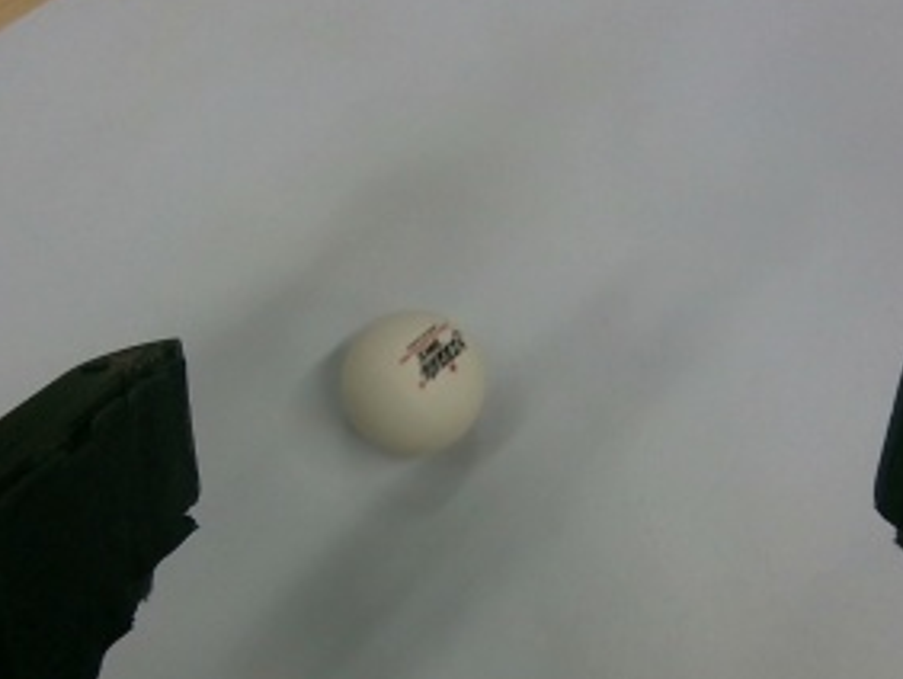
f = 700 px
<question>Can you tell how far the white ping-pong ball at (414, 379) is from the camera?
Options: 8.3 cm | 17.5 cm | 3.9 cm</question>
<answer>17.5 cm</answer>
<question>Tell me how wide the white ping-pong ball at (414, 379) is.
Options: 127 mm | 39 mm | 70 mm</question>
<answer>39 mm</answer>
